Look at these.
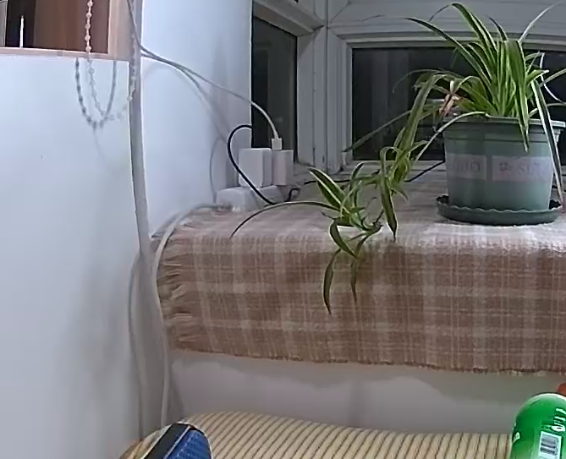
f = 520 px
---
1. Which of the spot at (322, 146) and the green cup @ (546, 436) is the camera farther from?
the spot at (322, 146)
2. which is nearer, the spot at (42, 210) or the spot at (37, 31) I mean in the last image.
the spot at (42, 210)
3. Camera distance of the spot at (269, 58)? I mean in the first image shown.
1.040 m
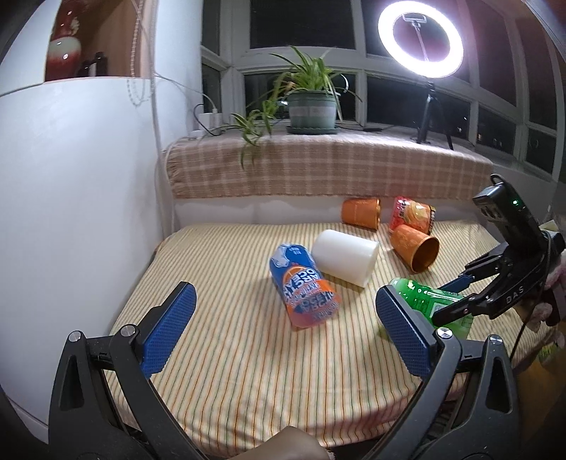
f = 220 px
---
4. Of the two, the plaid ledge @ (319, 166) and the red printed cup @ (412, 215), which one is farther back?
the plaid ledge
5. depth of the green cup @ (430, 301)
0.189 m
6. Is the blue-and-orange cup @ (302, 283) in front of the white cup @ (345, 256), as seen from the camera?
yes
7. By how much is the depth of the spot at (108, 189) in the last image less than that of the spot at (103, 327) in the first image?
0.210 m
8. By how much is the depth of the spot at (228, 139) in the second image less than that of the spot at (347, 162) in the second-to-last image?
0.753 m
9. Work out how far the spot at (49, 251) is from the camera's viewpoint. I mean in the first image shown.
0.447 m
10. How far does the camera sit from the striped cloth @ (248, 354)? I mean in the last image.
0.229 m
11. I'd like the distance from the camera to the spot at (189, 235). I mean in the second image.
0.482 m
